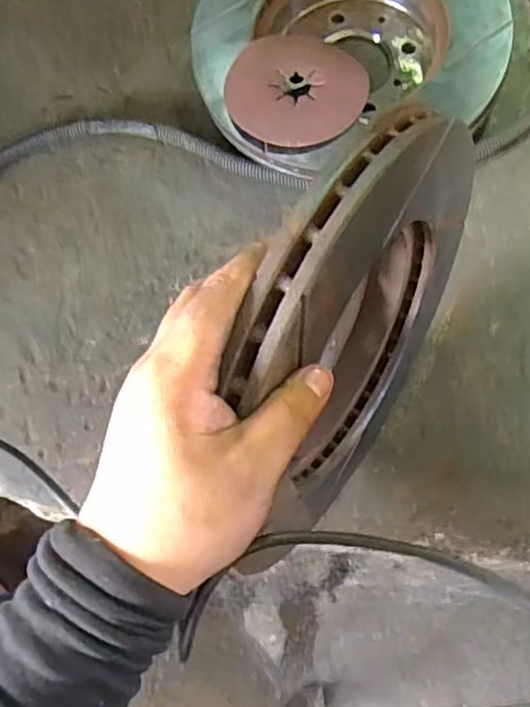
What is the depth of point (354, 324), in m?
0.322
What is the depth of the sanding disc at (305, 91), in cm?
51.5
